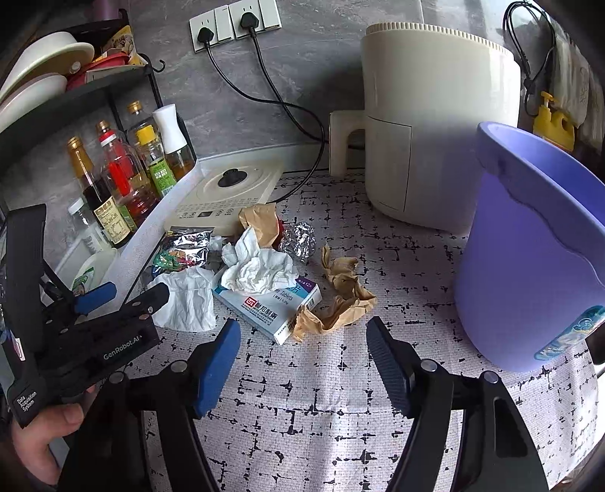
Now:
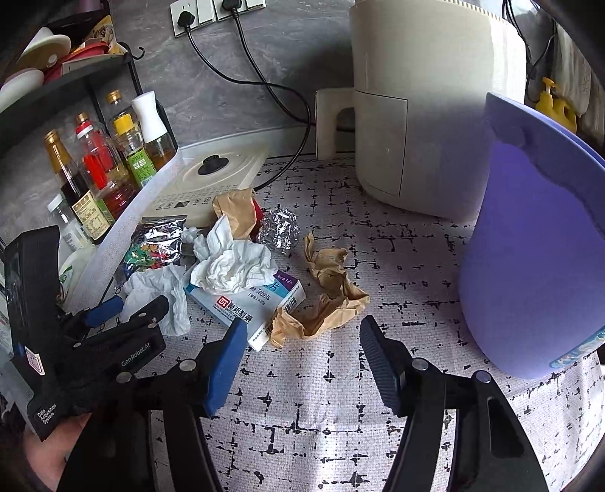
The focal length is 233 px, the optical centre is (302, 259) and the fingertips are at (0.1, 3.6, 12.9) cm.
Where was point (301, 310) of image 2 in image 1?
[318, 310]
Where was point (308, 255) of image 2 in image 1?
[325, 263]
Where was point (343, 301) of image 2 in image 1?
[355, 301]
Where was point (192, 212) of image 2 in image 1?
[216, 223]
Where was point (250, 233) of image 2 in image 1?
[272, 243]
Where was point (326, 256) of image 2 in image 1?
[340, 264]
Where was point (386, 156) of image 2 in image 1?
[392, 175]
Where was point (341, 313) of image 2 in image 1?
[353, 311]
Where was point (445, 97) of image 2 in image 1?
[446, 119]
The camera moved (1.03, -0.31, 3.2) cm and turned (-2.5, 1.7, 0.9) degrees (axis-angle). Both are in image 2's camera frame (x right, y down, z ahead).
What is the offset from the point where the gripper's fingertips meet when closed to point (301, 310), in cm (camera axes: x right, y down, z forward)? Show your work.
Match in image 1: (318, 310)
Lens distortion: small
With the camera's turn undone = (318, 310) rotated by (2.5, -1.7, -0.9) degrees = (312, 299)
Disparity in x = 312 − 301 = 11 px
Pixels from centre = 312 − 302 = 10 px
Depth = (focal length × move right − pixels from centre × move ahead) / disparity = (233 × 1.03 − 10 × 3.2) / 11 = (239.99 − 32) / 11 = 207.99 / 11 = 18.9 cm
Right of the camera = (x − centre x) × depth / focal length = (301 − 302) × 18.9 / 233 = -0.1 cm
Down from the camera = (y − centre y) × depth / focal length = (310 − 259) × 18.9 / 233 = 4.1 cm
From the fingertips = (right, down, depth) − fingertips = (-0.1, 4.1, 18.9) − (0.1, 3.6, 12.9) = (-0.2, 0.5, 6.0) cm
Would the fingertips close on that exact spot? no
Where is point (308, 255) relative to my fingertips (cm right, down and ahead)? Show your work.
Match in image 1: (325, 263)
Lens distortion: small
With the camera's turn undone = (325, 263) rotated by (2.5, -1.7, -0.9) degrees = (318, 253)
Disparity in x = 318 − 308 = 10 px
Pixels from centre = 318 − 302 = 16 px
Depth = (focal length × move right − pixels from centre × move ahead) / disparity = (233 × 1.03 − 16 × 3.2) / 10 = (239.99 − 51.2) / 10 = 188.79 / 10 = 18.9 cm
Right of the camera = (x − centre x) × depth / focal length = (308 − 302) × 18.9 / 233 = 0.5 cm
Down from the camera = (y − centre y) × depth / focal length = (255 − 259) × 18.9 / 233 = -0.3 cm
From the fingertips = (right, down, depth) − fingertips = (0.5, -0.3, 18.9) − (0.1, 3.6, 12.9) = (0.4, -3.9, 6.0) cm
Would the fingertips close on that exact spot? no
